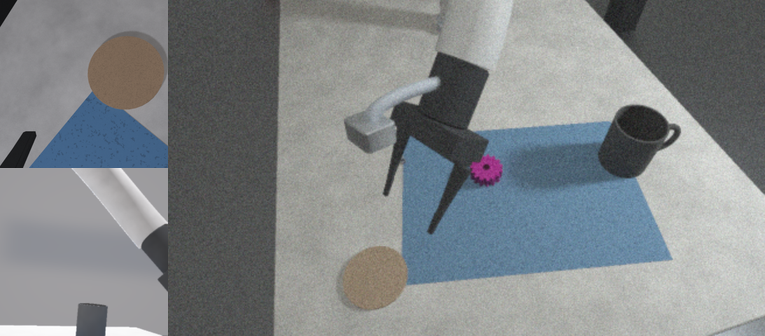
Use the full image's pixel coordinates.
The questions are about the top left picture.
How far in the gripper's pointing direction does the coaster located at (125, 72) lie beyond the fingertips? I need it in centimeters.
about 11.1 cm
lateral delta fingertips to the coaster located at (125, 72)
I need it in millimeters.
right: 25 mm
